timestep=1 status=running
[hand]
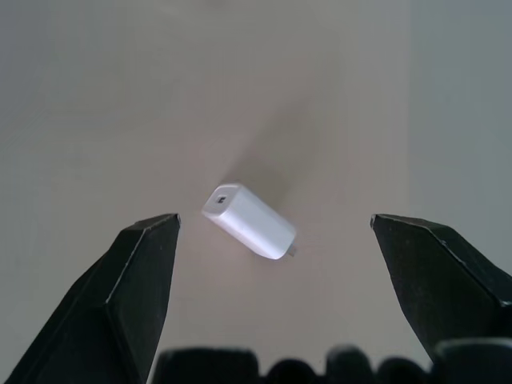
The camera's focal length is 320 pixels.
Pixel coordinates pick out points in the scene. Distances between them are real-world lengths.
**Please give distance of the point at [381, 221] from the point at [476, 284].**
approx 0.039 m

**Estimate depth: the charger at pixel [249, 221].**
Approximately 0.209 m.

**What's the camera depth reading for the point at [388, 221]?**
Looks like 0.095 m.

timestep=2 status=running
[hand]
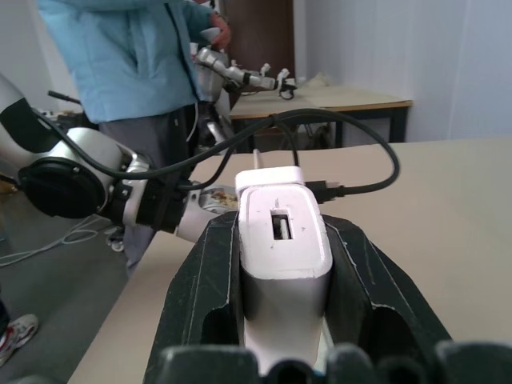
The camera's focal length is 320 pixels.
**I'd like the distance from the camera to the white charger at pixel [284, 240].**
Estimated at 0.080 m.

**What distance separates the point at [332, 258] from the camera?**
Depth: 0.077 m.

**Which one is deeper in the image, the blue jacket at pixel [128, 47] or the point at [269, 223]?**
Looks like the blue jacket at pixel [128, 47].

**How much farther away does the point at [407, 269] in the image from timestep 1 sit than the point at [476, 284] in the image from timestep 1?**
That's about 0.022 m.

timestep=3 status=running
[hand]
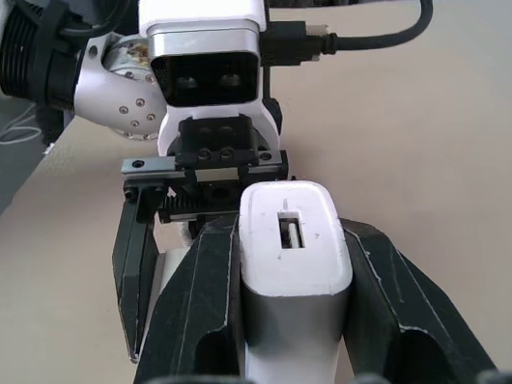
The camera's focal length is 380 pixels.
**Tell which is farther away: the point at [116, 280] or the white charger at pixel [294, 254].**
The point at [116, 280] lies farther out.

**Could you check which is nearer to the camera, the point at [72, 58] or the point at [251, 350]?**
I'd say the point at [251, 350].

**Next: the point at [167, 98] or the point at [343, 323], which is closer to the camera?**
The closer one is the point at [343, 323].

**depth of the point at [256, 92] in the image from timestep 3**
Close to 0.165 m.

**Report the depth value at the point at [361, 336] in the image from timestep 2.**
I'd estimate 0.062 m.

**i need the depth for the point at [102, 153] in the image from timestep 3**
Somewhere near 0.316 m.

